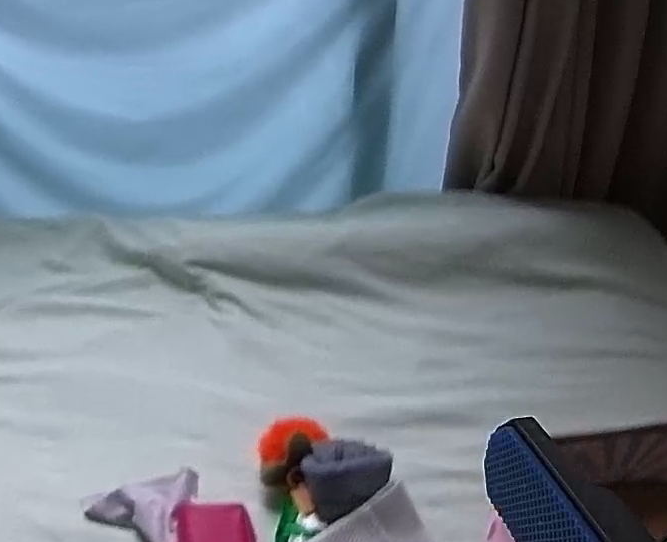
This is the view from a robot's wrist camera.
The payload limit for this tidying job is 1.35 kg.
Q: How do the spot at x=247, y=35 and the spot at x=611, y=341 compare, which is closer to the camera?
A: The spot at x=611, y=341 is closer.
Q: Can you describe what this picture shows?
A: A small pile of colourful cloth items and other objects lies on a pale, wrinkled sheet, with a light blue cloth and a dark curtain behind and part of a gripper at the lower right.
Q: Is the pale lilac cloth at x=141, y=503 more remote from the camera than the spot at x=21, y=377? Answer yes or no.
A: no
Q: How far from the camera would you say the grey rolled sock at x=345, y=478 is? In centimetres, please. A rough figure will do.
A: The grey rolled sock at x=345, y=478 sits about 53 cm away.
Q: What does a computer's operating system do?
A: It manages the computer's hardware and lets other programs run on it.
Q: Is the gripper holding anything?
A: No held object can be seen in the visible part of the gripper.
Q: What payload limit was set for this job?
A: The payload limit is 1.35 kg.
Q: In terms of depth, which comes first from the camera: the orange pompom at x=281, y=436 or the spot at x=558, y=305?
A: The closer one is the orange pompom at x=281, y=436.
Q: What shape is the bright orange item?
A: Roughly round
